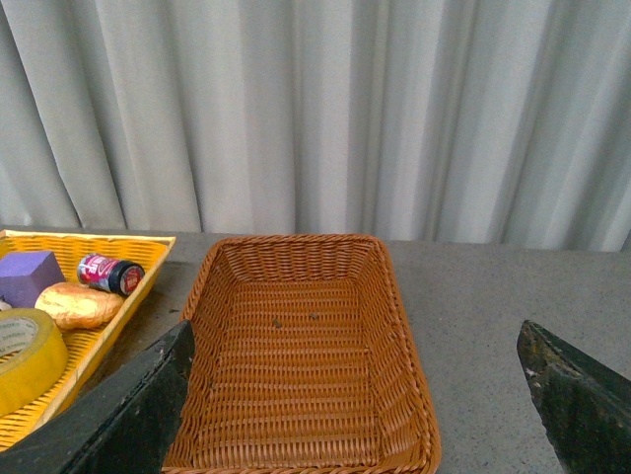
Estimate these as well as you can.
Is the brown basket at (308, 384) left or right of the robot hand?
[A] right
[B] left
B
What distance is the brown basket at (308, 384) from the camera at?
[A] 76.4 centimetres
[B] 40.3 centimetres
B
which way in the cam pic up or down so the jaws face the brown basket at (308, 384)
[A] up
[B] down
B
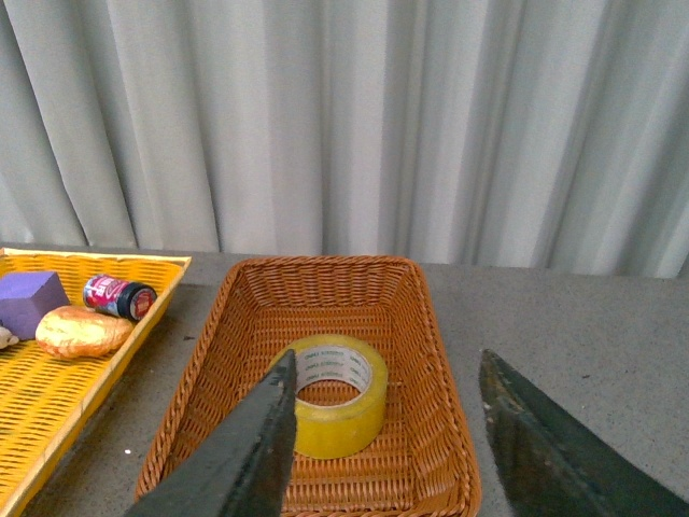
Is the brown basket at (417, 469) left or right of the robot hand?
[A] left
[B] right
B
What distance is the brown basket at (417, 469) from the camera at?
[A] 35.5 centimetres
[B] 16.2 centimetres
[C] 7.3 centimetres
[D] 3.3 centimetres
A
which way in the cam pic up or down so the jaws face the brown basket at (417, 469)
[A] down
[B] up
A
